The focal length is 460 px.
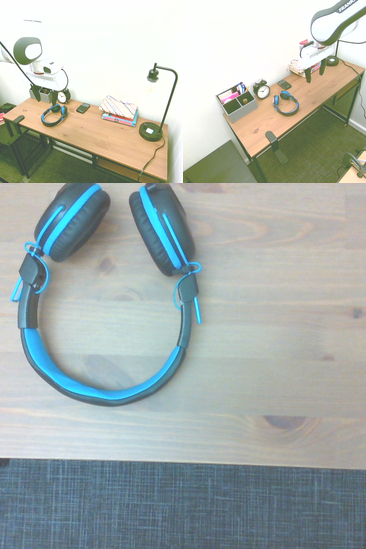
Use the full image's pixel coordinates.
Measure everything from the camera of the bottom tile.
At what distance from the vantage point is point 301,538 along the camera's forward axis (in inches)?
43.93

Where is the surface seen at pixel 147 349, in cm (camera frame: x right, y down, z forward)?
(-3.0, -1.4, 39.4)

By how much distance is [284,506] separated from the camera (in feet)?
3.671

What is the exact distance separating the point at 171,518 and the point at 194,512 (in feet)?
0.181

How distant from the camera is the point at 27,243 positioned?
386mm

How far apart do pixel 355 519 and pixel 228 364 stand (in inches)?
35.09

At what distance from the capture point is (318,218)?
1.339ft

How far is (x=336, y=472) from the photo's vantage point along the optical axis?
112.4cm

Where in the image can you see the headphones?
[108, 393]

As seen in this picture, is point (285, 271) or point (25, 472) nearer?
point (285, 271)

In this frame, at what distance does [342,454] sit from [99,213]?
0.913 ft

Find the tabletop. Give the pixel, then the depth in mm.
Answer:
[291, 335], 397 mm

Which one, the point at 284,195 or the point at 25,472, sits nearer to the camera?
the point at 284,195

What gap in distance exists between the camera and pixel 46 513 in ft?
3.669

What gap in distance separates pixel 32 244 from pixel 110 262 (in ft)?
0.218

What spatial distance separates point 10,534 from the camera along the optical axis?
3.663 feet

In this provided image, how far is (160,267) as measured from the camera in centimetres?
37.9

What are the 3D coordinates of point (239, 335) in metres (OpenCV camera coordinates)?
(0.048, -0.026, 0.395)
